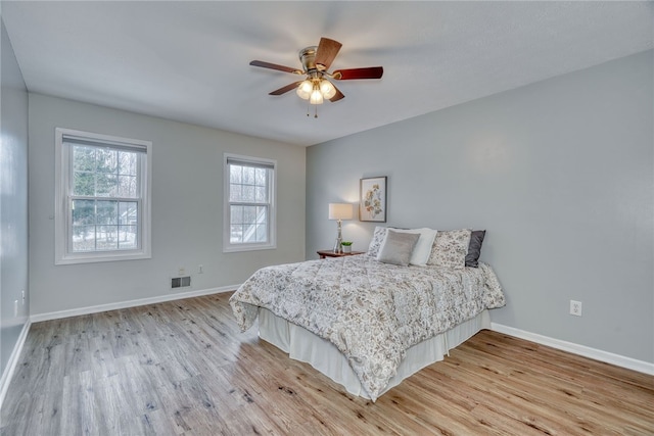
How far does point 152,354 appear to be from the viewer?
2.62 m

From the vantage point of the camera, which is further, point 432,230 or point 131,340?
point 432,230

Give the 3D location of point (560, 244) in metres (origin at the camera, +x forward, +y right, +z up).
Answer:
(2.79, 2.13, -0.24)

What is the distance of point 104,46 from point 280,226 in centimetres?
351

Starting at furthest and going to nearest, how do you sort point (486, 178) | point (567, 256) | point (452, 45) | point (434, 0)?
point (486, 178) > point (567, 256) > point (452, 45) > point (434, 0)

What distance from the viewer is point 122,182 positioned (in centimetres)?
390

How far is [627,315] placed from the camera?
2441 millimetres

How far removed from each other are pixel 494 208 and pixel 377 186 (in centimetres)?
160

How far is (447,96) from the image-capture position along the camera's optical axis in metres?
3.28

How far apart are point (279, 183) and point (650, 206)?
4.53 m

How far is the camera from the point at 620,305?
8.12ft

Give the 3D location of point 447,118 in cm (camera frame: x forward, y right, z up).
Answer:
(362, 142, 118)

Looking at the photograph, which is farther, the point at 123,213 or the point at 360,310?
the point at 123,213

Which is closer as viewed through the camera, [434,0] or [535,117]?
[434,0]

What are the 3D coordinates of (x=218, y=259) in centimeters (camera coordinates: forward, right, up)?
(470, -167, -64)

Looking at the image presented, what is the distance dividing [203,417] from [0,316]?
1.54m

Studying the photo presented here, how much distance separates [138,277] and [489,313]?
168 inches

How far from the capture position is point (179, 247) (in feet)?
14.1

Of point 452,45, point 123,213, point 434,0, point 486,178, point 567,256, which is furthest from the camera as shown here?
point 123,213

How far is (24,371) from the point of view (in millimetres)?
2301

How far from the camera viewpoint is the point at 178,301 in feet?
13.7

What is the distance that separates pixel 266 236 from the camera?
5316mm

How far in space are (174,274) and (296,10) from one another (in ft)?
12.1
